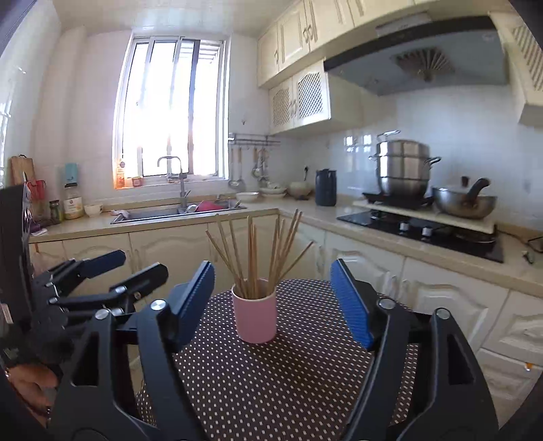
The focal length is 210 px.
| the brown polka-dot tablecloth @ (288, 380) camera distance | 25.0 cm. |
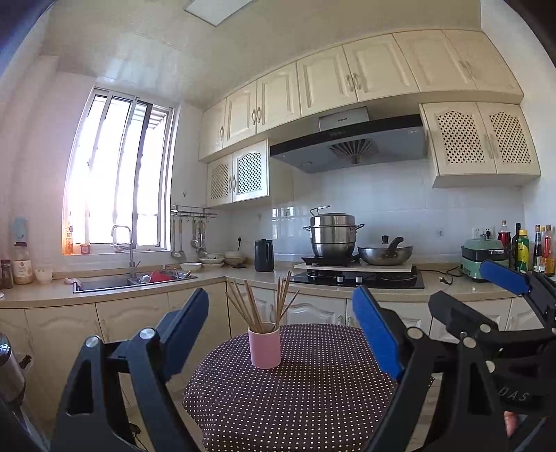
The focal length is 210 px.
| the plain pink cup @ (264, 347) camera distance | 46.8 cm. |
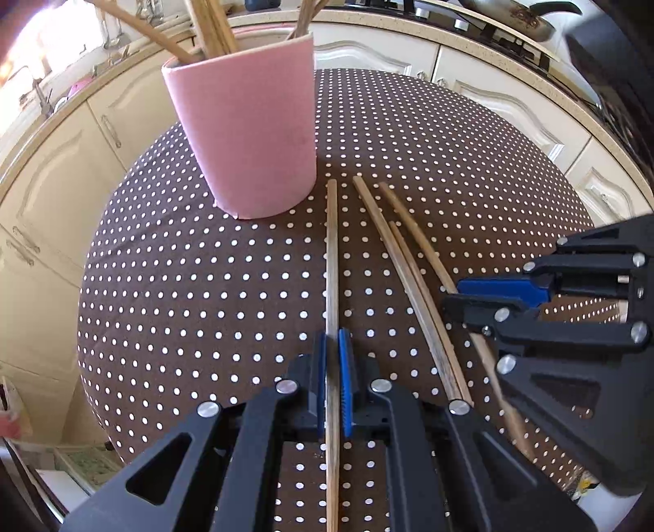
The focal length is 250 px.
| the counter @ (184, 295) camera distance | 13.5 cm. |
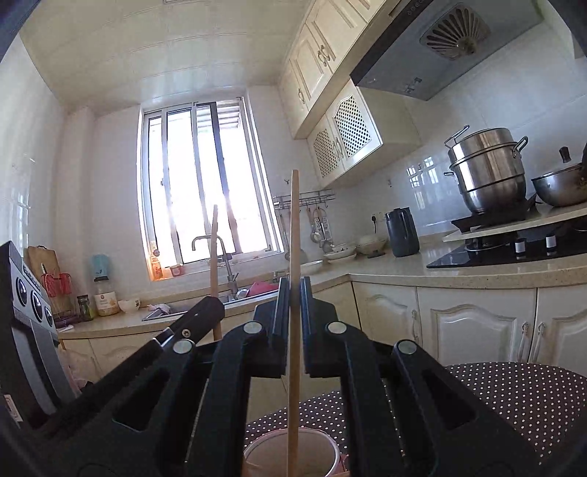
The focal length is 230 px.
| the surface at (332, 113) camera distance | 128.4 cm. |
